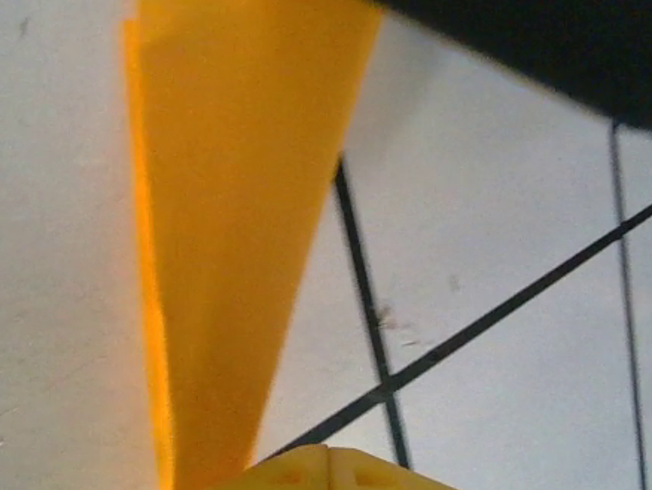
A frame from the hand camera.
What's the range from the camera to point (285,350)?
Answer:
The camera depth at point (285,350) is 10.3cm.
Say the depth of point (49,477).
Answer:
Relative to the camera, point (49,477) sits at a depth of 8.0cm.
How far back from the lens is point (445,158)?
Answer:
Point (445,158) lies at roughly 12.6cm from the camera.
Is point (554,137) nearer to the camera than point (261,414), or the other way round?
Answer:
Point (261,414) and point (554,137) differ in depth, and the closer of them is point (261,414).
Which lies at the greater depth: point (453,221) or point (271,182)?
Answer:
As for point (453,221) and point (271,182), the farther away is point (453,221).
How far apart are point (49,477) and point (445,158) in real space, point to point?
Answer:
The direct distance between point (49,477) and point (445,158) works out to 9.3cm.
